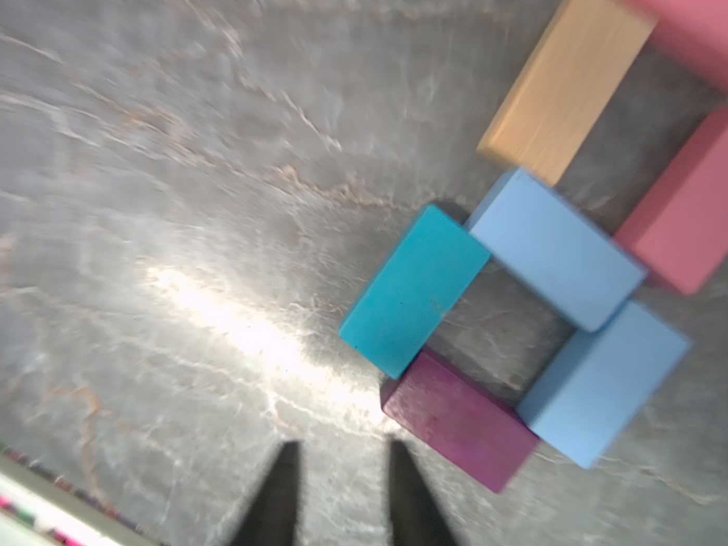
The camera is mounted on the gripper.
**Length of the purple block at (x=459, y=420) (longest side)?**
approximately 6.0 cm

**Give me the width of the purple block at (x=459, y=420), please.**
approximately 3.1 cm

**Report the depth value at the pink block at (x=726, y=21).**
approximately 11.9 cm

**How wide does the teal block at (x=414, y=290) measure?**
approximately 3.0 cm

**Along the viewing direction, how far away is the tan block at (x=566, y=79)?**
approximately 12.4 cm

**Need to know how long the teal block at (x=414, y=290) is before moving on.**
approximately 6.0 cm

